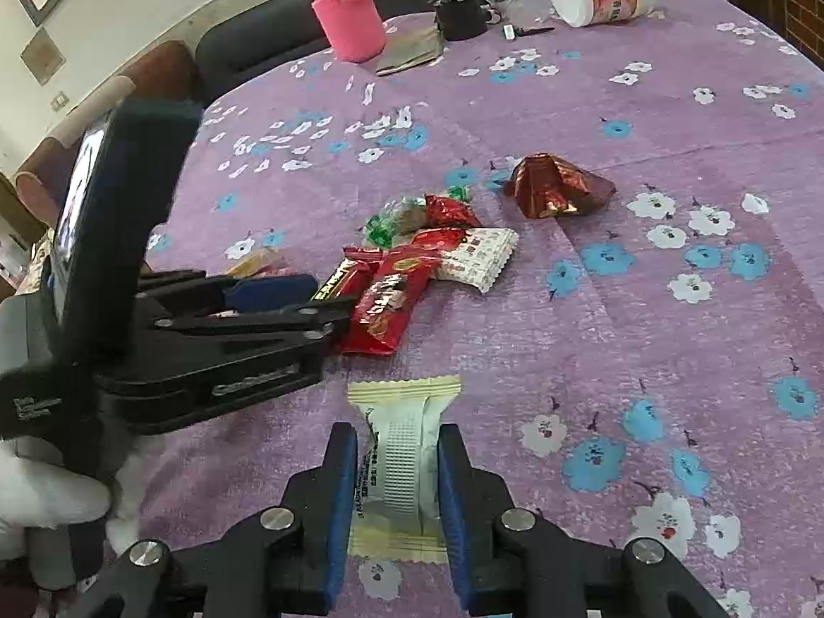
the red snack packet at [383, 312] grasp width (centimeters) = 2.5
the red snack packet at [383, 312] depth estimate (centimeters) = 20.6
